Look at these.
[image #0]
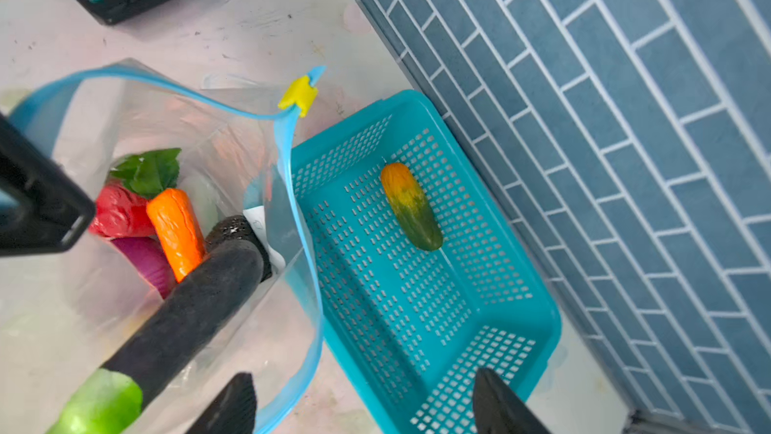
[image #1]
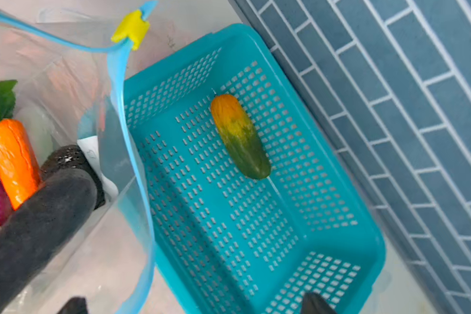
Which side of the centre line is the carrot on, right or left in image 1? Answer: Left
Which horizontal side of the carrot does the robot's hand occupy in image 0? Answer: Right
